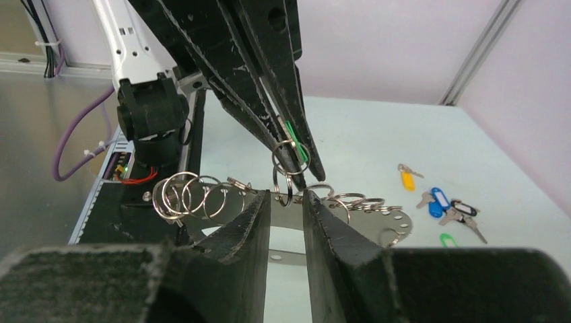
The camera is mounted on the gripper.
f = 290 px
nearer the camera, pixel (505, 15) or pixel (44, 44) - Pixel (44, 44)
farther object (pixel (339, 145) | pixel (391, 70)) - Pixel (391, 70)
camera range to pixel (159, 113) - 38.5 centimetres
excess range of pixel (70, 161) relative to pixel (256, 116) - 32.4 centimetres
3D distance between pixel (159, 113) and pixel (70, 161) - 19.8 centimetres
